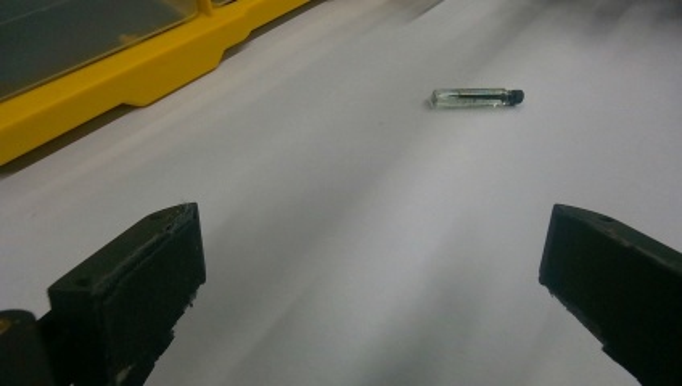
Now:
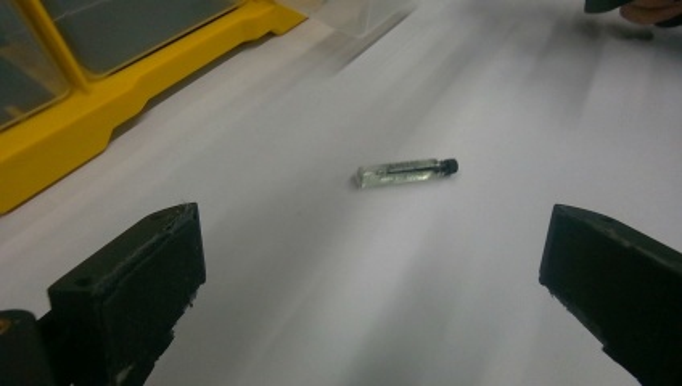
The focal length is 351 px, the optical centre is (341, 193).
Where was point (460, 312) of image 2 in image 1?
[524, 207]
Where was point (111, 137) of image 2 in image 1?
[222, 57]
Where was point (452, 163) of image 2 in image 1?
[519, 93]
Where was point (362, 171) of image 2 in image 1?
[437, 93]
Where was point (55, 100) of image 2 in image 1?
[185, 19]
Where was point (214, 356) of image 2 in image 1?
[313, 216]
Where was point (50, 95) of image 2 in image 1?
[181, 15]
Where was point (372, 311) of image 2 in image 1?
[445, 198]
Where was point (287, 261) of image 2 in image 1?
[371, 156]
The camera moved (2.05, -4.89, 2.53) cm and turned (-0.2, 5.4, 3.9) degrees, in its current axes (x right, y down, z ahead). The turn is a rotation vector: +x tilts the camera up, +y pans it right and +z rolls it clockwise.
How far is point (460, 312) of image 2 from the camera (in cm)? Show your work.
In image 1: (524, 207)
Lens distortion: small
Without the rotation = (524, 207) rotated by (0.2, -5.4, -3.9) degrees = (484, 194)
Shift in y = 194 - 312 = -118 px
Pixels from centre = 194 - 193 = 1 px
Depth = (focal length · move down - pixels from centre · move ahead) / shift = (351 · (-4.89) - 1 · 2.53) / (-118) = (-1716.39 - 2.53) / (-118) = -1718.92 / (-118) = 14.6 cm
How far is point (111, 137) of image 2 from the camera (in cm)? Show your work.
In image 1: (222, 57)
Lens distortion: small
Without the rotation = (222, 57) rotated by (0.2, -5.4, -3.9) degrees = (174, 60)
Shift in y = 60 - 137 = -77 px
Pixels from centre = 60 - 193 = -133 px
Depth = (focal length · move down - pixels from centre · move ahead) / shift = (351 · (-4.89) - (-133) · 2.53) / (-77) = (-1716.39 - (-336.49)) / (-77) = -1379.9 / (-77) = 17.9 cm
